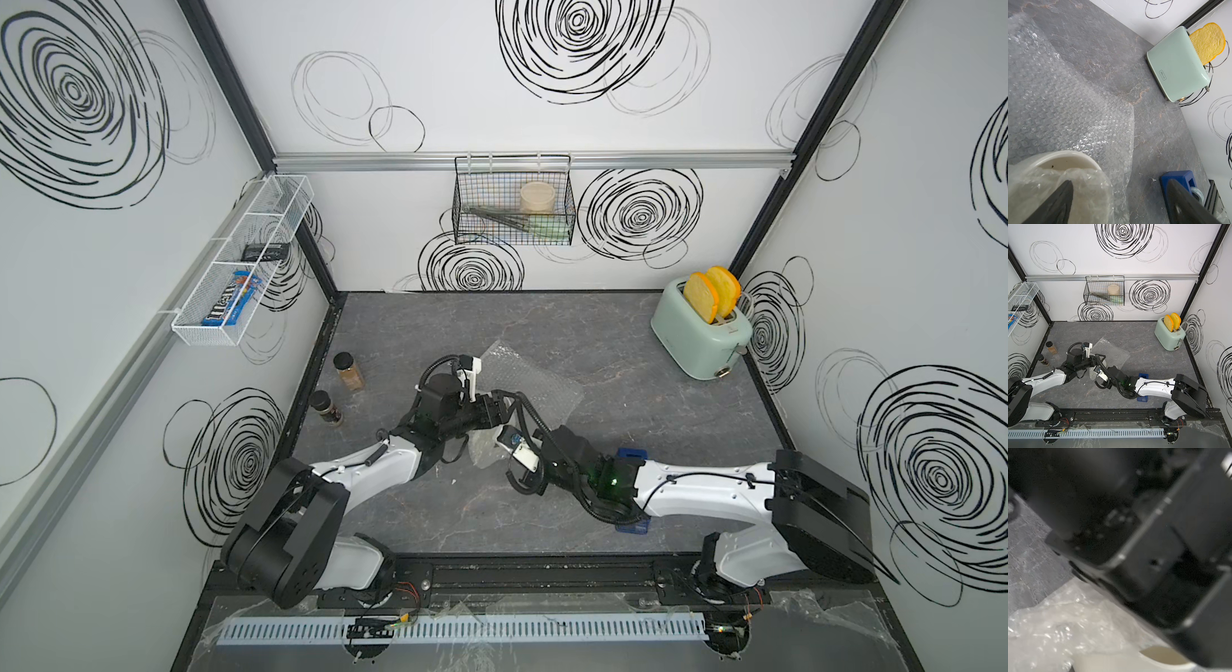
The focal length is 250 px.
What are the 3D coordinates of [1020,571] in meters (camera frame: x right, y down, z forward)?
(-0.110, 0.011, 0.259)

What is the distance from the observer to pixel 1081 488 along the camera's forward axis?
0.279ft

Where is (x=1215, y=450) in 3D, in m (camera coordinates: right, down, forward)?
(0.023, -0.026, 0.076)

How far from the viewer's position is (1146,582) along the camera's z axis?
0.227ft

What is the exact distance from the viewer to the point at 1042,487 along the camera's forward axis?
87 millimetres

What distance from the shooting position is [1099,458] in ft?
0.273

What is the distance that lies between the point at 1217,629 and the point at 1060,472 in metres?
0.063

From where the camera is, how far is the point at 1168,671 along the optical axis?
0.572 feet

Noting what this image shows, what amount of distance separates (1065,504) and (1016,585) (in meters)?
0.187

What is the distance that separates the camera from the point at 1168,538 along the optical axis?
2.78 inches

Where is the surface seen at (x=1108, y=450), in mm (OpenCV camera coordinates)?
(-5, -32, 84)

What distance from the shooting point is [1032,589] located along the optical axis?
0.825ft

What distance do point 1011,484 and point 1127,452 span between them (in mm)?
42

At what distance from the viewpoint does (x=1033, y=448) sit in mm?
80

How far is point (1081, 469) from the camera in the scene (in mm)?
83
